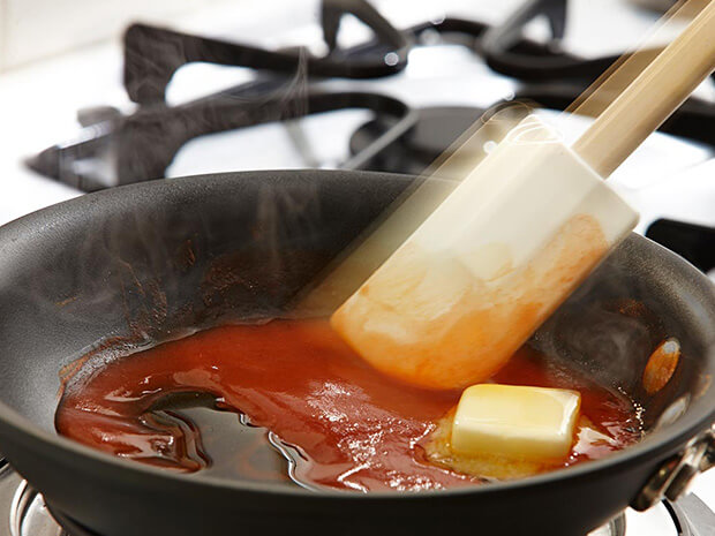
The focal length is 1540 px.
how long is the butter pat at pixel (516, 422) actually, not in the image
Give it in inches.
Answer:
1.3 inches.
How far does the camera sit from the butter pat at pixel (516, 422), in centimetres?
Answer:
40.6 centimetres.
